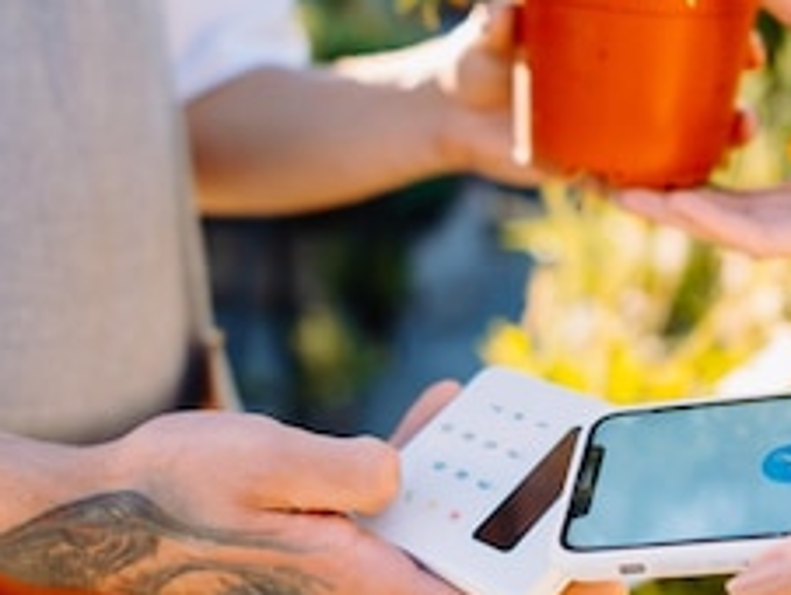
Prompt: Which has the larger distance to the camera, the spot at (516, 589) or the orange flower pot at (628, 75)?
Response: The orange flower pot at (628, 75) is farther.

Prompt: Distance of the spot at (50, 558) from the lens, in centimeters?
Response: Looks like 75.9 cm.

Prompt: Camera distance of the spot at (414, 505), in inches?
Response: Around 30.8 in.

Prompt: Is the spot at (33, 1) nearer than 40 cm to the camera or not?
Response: No

